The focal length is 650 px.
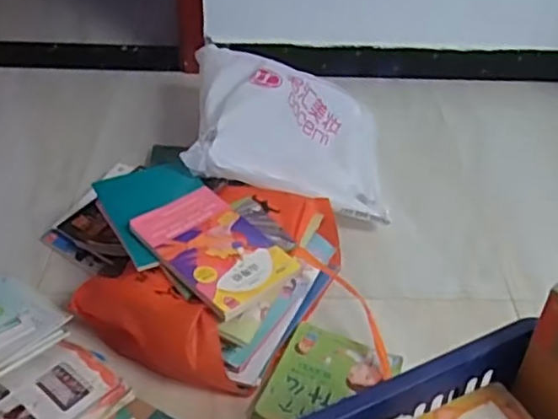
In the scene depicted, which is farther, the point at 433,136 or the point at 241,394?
the point at 433,136

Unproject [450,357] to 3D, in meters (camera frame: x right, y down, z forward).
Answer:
(0.168, 0.144, 0.639)

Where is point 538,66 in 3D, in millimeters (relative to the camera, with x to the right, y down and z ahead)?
(680, -376, 1706)

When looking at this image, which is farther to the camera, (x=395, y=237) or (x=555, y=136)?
(x=555, y=136)

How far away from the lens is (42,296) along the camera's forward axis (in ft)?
3.508

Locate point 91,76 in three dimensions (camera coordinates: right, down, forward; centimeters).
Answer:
(-46.1, -32.7, 160.5)

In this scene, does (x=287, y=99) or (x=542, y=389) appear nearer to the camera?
(x=542, y=389)

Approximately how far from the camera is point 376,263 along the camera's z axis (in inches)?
46.57

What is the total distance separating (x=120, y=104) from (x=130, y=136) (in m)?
0.088

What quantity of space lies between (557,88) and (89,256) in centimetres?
131.8

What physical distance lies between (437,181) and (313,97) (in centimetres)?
32.6

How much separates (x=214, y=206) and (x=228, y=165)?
0.113 metres

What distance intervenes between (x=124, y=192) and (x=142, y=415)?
1.229ft

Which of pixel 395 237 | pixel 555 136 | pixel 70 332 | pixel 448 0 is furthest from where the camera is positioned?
pixel 448 0

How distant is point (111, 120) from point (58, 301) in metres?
0.508

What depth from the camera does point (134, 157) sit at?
1425 mm

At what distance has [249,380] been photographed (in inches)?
37.22

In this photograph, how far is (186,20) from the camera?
1.568 meters

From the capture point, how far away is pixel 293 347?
100.0 cm

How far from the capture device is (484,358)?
0.650m

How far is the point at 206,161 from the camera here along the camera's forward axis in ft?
3.567

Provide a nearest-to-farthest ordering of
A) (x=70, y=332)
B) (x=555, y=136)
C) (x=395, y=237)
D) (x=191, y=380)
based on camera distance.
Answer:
(x=191, y=380), (x=70, y=332), (x=395, y=237), (x=555, y=136)

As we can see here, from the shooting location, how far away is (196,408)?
3.059 ft
